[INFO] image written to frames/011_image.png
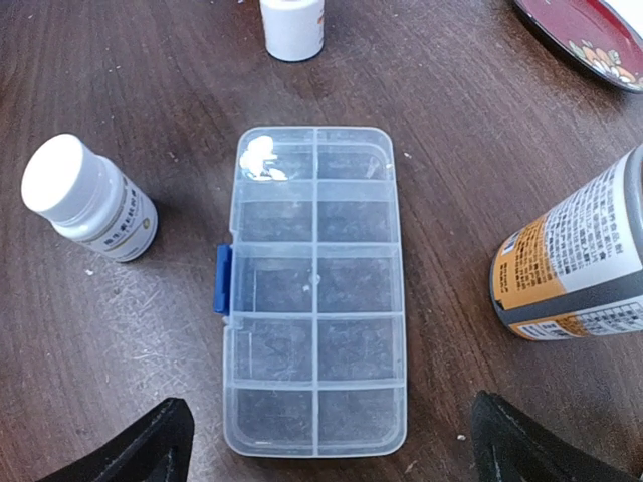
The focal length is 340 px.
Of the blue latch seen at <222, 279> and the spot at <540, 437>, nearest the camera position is the spot at <540, 437>.
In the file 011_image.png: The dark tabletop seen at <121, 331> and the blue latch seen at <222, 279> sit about 57 mm from each other.
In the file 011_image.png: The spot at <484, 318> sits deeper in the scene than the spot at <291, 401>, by 24 mm.
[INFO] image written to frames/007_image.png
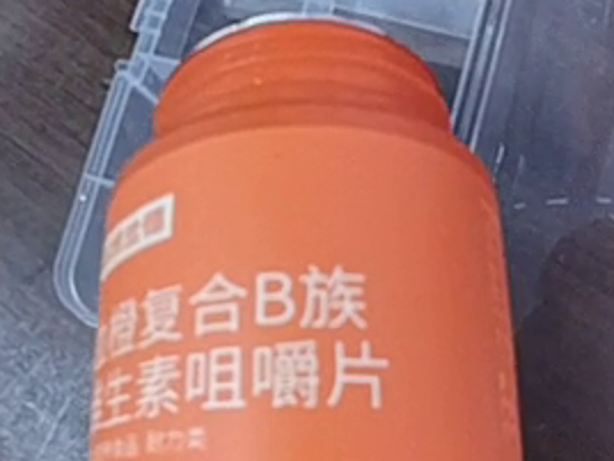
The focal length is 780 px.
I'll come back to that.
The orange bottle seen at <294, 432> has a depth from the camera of 69 mm.
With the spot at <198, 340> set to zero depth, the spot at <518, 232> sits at 63 mm.
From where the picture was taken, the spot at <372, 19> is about 150 mm away.
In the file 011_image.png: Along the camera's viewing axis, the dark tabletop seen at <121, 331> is 127 mm out.
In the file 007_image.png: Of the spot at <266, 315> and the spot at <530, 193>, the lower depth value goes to the spot at <266, 315>.
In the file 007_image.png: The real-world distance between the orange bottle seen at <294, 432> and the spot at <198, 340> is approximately 13 mm.
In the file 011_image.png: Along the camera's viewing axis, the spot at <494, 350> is 130 mm out.
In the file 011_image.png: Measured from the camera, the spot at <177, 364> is 125 mm away.
